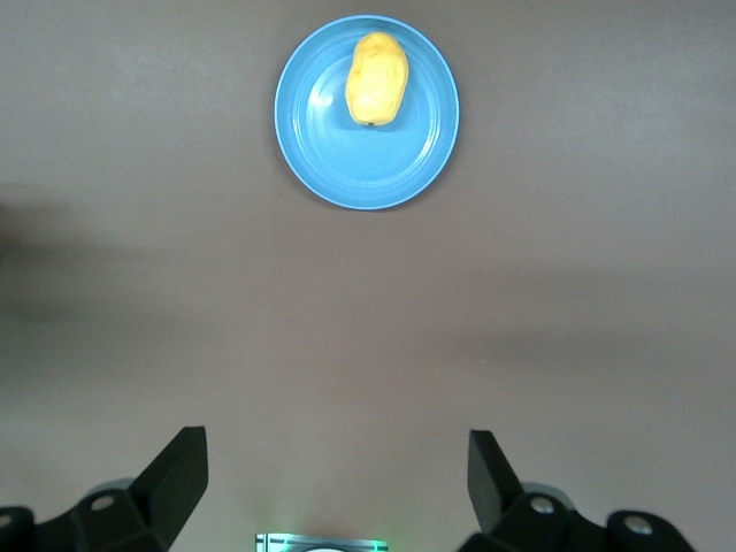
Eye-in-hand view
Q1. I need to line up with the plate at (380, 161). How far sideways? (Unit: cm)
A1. 2.4 cm to the right

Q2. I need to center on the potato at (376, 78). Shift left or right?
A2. Right

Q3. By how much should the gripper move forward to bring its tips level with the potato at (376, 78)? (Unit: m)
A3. 0.305 m

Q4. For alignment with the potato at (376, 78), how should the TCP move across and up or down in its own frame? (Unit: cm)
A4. 1.9 cm to the right, 22.4 cm up

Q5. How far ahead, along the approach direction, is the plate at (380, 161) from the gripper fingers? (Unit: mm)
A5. 362 mm

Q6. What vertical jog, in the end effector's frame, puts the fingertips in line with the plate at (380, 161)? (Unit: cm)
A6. 15.1 cm up

